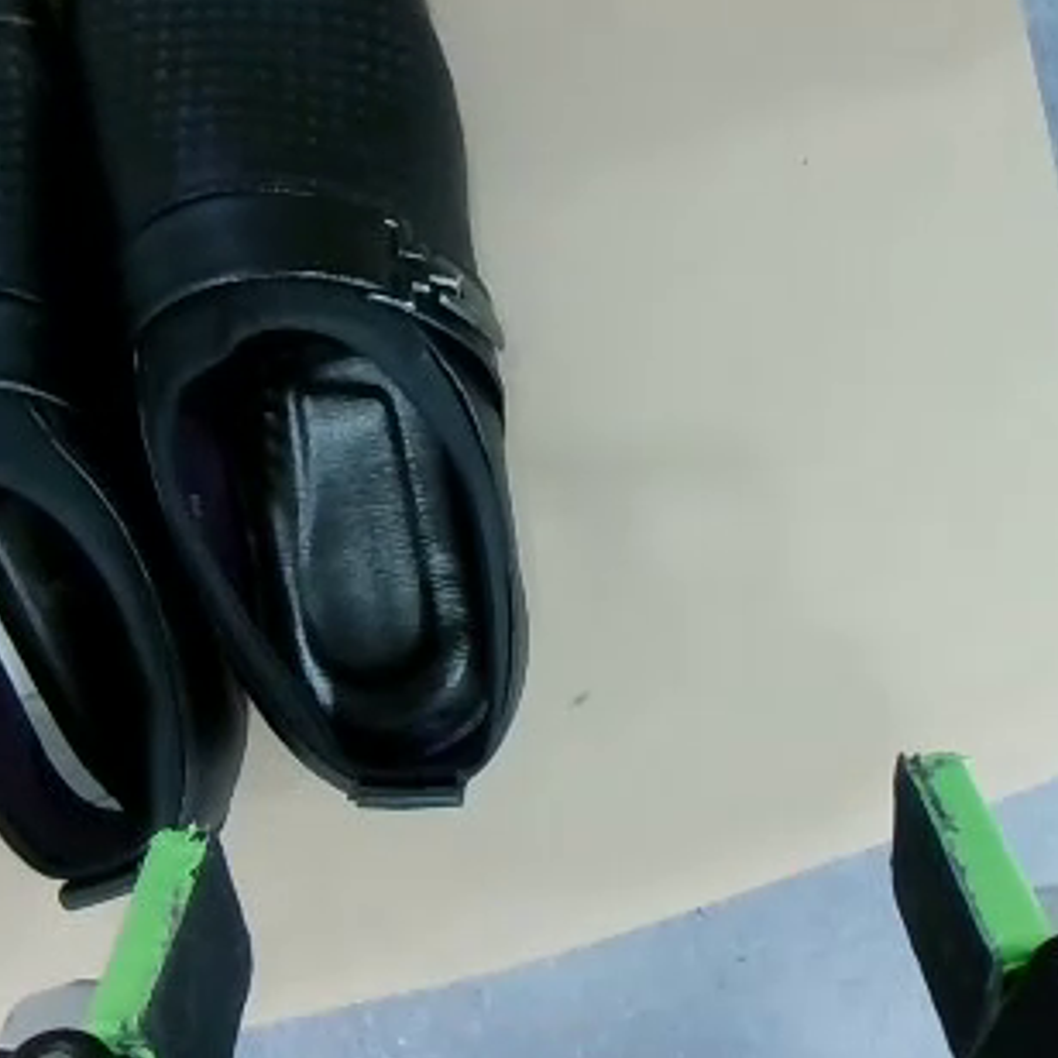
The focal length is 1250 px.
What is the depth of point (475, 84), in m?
0.317
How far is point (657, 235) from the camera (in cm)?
32.4
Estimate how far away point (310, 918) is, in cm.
37.0
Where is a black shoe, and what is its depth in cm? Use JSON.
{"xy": [262, 66], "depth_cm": 26.7}
